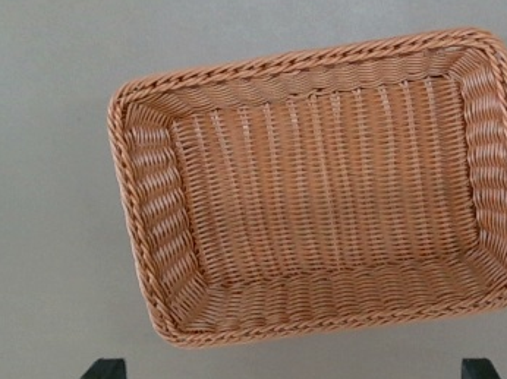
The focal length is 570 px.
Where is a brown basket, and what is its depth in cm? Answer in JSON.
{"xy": [328, 188], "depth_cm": 54.0}
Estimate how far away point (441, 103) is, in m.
0.52
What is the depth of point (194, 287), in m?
0.55
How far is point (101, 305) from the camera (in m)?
0.57
